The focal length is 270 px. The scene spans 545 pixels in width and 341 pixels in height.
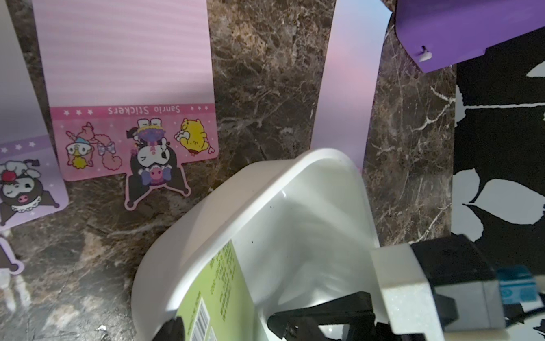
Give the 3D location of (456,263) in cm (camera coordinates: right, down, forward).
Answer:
(7.7, 3.7, 12.9)

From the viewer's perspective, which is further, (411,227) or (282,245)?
(411,227)

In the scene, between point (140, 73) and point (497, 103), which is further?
point (497, 103)

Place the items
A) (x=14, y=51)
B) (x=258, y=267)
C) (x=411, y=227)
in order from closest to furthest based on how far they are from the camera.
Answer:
(x=14, y=51) → (x=258, y=267) → (x=411, y=227)

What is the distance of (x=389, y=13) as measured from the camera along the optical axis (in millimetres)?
342

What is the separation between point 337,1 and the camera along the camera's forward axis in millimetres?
271

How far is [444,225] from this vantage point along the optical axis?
1.767 ft

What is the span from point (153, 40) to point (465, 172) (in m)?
0.64

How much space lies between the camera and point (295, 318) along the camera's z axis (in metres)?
0.21

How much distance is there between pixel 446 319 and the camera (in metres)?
0.13

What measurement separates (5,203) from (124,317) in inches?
3.35

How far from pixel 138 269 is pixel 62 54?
110mm

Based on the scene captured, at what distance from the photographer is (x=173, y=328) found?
8.3 cm

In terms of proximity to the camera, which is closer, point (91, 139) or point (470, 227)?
point (91, 139)

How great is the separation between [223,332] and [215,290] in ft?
0.07

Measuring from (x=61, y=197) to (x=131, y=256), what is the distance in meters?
0.05

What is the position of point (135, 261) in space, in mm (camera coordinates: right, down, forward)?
(-82, 50, 151)

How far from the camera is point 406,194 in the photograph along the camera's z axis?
41.2 centimetres

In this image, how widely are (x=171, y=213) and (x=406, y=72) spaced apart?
0.35m

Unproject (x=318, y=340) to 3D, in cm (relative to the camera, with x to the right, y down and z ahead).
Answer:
(1.3, 4.7, 8.2)

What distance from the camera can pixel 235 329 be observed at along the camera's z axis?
0.529 ft

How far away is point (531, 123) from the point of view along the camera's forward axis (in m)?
0.53

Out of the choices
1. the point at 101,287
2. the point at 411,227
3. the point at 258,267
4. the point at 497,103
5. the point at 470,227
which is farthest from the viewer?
the point at 470,227
